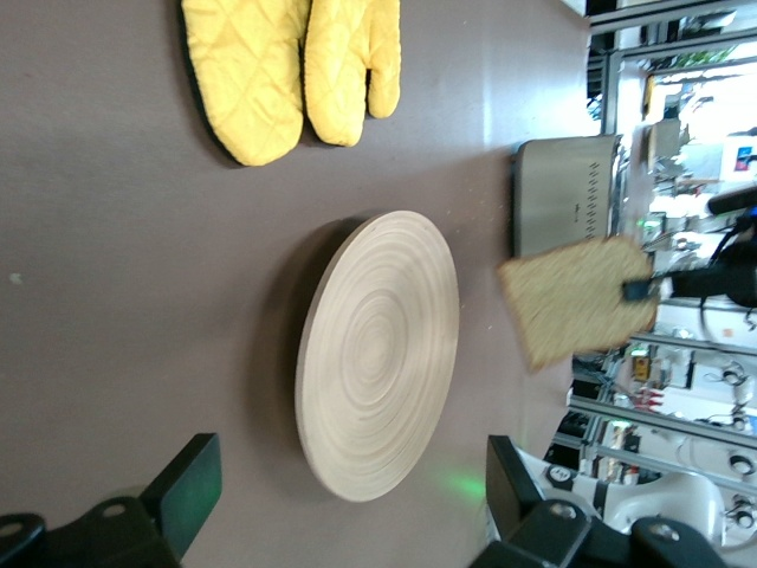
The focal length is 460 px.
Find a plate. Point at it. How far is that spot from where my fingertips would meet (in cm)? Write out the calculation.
Where the fingertips would meet: at (353, 462), depth ≈ 16.4 cm
Plate: at (379, 356), depth ≈ 49.8 cm
Forward = object depth − fingertip depth = 49.8 − 16.4 = 33.4 cm
Right of the fingertips ≈ 0.7 cm
Down from the fingertips ≈ 1.1 cm
Total distance = √(forward² + right² + down²) = √(33.4² + 0.7² + 1.1²) = 33.4 cm
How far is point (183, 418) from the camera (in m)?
0.323
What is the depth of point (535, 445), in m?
1.227
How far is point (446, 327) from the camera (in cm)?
59.7
